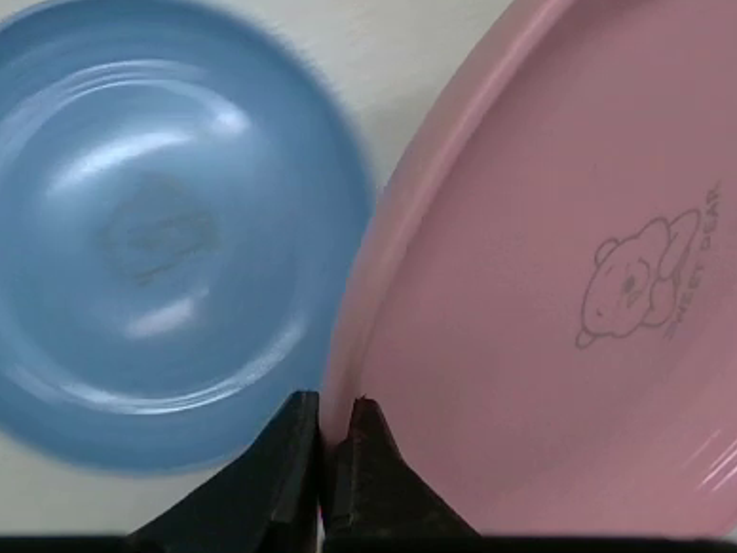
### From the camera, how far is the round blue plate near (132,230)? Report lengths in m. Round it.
0.33

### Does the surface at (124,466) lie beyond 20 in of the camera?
no

